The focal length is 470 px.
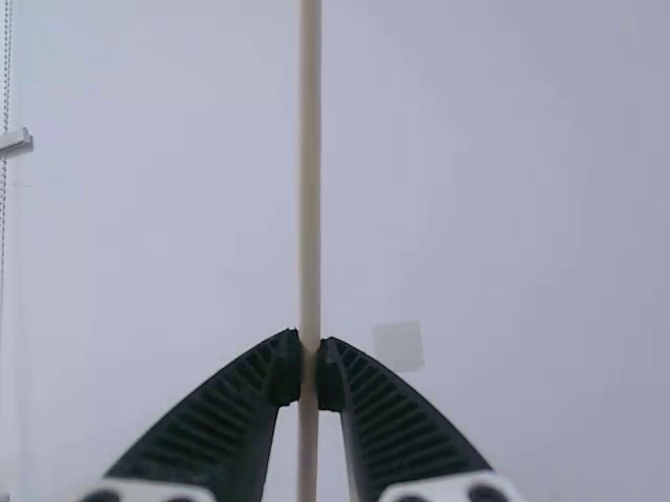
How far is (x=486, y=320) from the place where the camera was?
1.849 feet

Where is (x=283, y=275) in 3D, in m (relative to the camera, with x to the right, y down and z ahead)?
(-0.084, 0.032, 0.621)

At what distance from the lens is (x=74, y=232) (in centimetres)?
68.9

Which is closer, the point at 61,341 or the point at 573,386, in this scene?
the point at 573,386

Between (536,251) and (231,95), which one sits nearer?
(536,251)

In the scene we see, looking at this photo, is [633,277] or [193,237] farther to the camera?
[193,237]

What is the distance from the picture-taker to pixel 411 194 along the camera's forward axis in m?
0.610

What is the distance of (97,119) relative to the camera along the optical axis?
0.717 meters

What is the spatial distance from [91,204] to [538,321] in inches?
24.82

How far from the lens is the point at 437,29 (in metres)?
0.643

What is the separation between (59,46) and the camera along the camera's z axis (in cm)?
76.5

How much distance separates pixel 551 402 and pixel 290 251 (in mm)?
360

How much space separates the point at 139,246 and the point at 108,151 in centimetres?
15.8

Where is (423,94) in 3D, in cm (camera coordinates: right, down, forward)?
(10.2, -20.9, 62.9)

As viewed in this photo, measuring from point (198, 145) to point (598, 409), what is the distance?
607mm

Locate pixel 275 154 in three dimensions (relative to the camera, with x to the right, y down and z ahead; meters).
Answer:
(-0.098, -0.135, 0.652)

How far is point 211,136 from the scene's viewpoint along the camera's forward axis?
0.675 m

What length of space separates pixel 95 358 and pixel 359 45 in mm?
565

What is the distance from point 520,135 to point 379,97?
19.1 cm

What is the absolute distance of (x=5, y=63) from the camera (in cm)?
77.1

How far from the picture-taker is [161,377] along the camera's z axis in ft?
2.048
